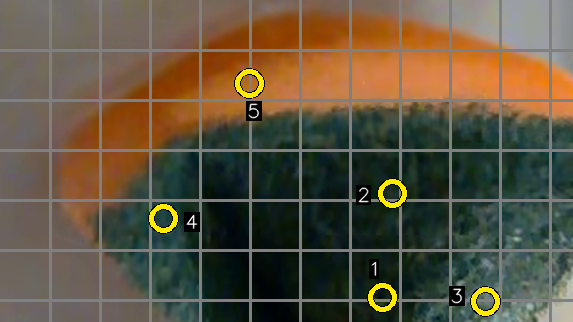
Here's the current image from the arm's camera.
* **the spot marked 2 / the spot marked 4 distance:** 2.5 cm.
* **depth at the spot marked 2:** 6.3 cm.
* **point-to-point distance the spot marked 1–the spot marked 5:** 2.8 cm.
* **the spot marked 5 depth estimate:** 7.0 cm.
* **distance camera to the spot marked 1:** 6.8 cm.
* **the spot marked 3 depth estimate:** 6.9 cm.
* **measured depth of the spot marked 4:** 6.8 cm.
